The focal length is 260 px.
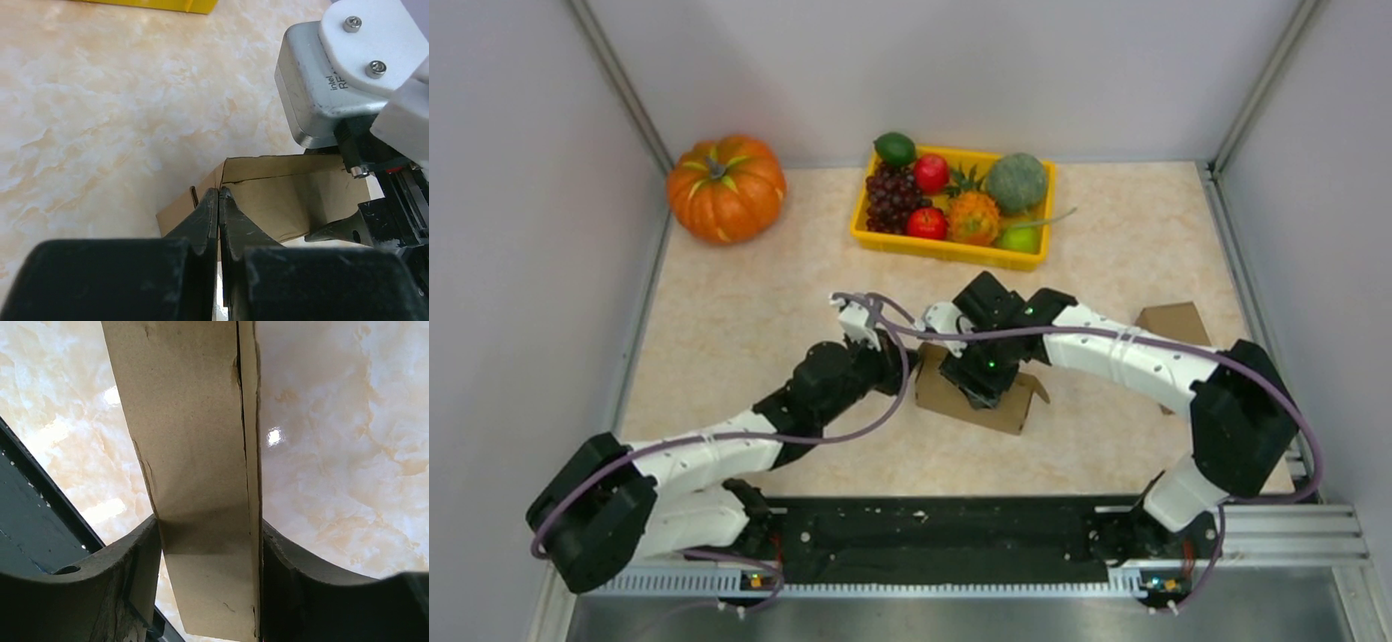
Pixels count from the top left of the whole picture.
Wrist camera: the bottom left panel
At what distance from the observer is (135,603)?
8.3 centimetres

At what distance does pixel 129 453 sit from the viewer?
214 millimetres

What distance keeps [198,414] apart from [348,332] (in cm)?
13.1

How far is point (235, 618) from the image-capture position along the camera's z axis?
0.476 ft

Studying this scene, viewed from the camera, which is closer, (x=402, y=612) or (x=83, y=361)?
(x=402, y=612)

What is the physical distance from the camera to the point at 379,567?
24.4 centimetres

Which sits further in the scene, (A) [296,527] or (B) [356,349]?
(A) [296,527]

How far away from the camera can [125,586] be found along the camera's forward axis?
0.072m

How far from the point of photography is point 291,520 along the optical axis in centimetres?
22.9

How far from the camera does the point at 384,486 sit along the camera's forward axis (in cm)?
20.7

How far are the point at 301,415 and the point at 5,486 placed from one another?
0.263m

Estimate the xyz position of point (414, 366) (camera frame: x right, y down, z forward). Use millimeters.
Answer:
(129, -76, 168)

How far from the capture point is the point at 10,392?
19.9 centimetres

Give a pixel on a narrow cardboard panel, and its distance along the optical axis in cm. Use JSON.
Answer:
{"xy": [201, 454], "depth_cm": 10.4}

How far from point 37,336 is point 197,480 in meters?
0.168

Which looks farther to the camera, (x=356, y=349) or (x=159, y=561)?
(x=356, y=349)

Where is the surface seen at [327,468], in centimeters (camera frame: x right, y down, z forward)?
(8.9, -1.2, 20.5)
